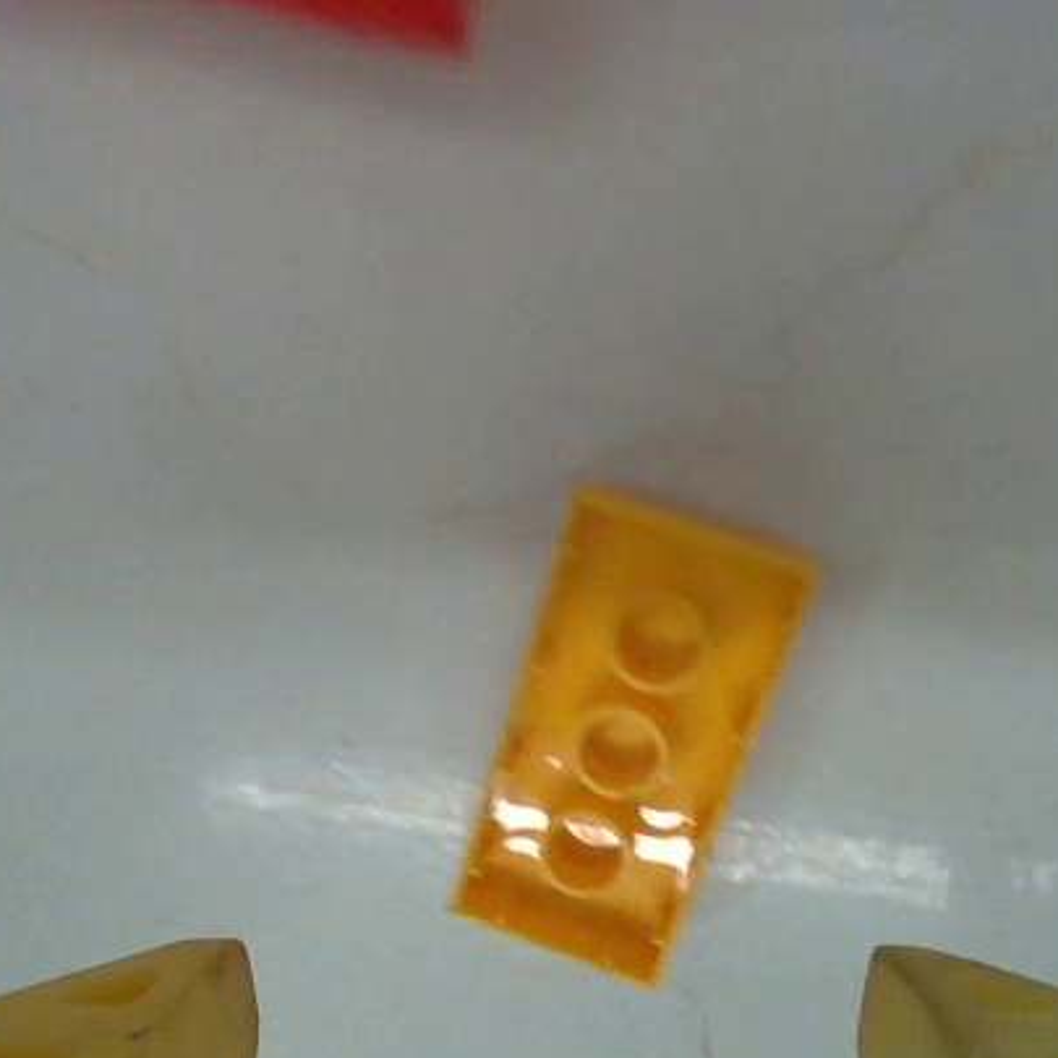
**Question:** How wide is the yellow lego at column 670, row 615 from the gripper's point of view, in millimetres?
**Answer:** The yellow lego at column 670, row 615: about 31mm.

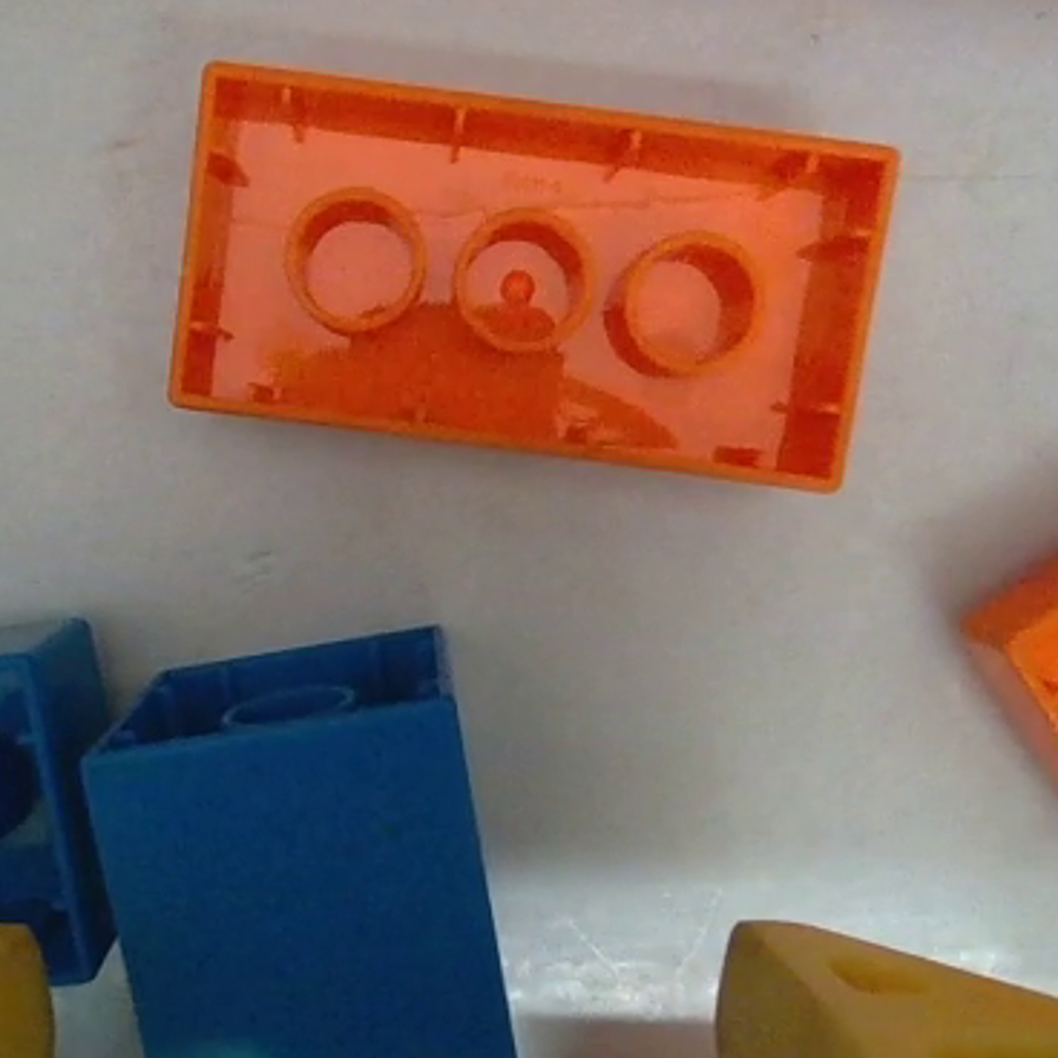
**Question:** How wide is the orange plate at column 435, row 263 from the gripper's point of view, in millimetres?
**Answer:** The orange plate at column 435, row 263: about 32mm.

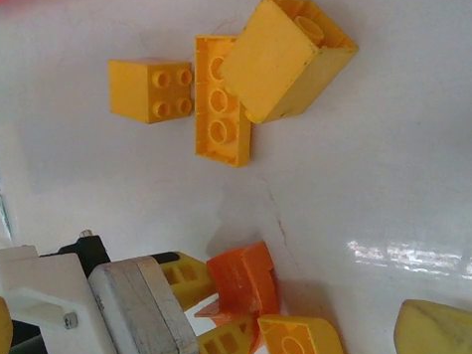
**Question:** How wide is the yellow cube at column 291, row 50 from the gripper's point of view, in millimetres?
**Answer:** The yellow cube at column 291, row 50: about 49mm.

